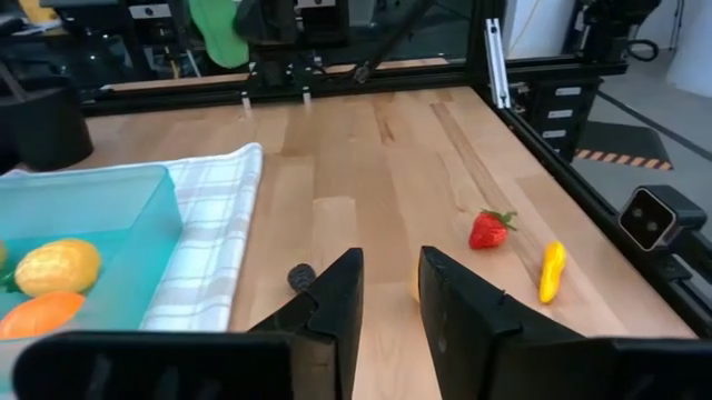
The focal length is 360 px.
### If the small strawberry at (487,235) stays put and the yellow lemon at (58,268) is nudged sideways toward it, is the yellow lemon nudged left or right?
right

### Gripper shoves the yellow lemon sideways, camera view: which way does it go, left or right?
left

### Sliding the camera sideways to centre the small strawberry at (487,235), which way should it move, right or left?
right

